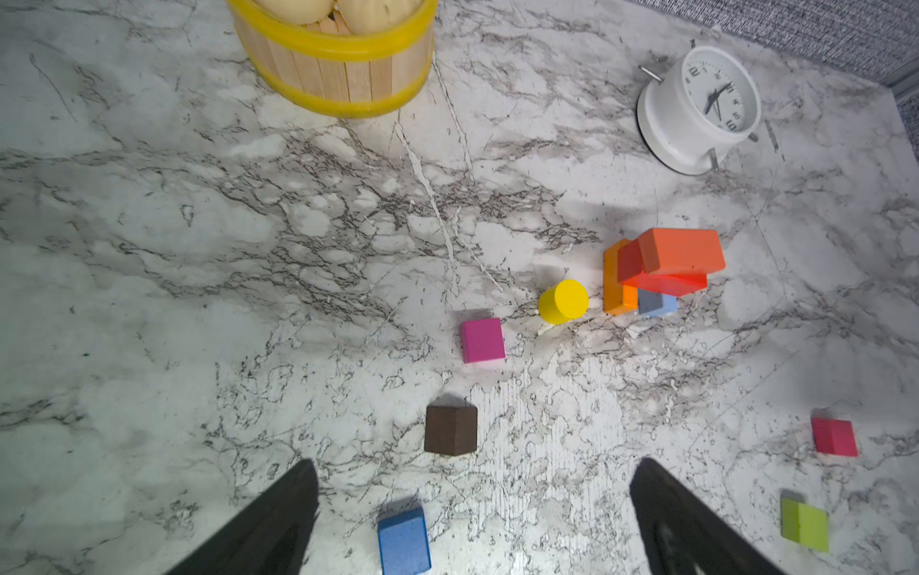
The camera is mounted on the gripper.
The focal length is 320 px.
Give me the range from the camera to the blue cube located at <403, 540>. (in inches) approximately 8.0 inches
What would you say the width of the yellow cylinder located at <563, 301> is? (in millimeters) approximately 28 millimeters
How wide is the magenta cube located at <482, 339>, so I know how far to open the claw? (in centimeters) approximately 3.1 centimeters
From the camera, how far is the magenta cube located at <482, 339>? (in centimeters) approximately 24.5 centimeters
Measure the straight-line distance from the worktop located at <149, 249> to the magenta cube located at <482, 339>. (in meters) approximately 0.240 meters
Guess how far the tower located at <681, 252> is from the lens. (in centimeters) approximately 23.4 centimeters
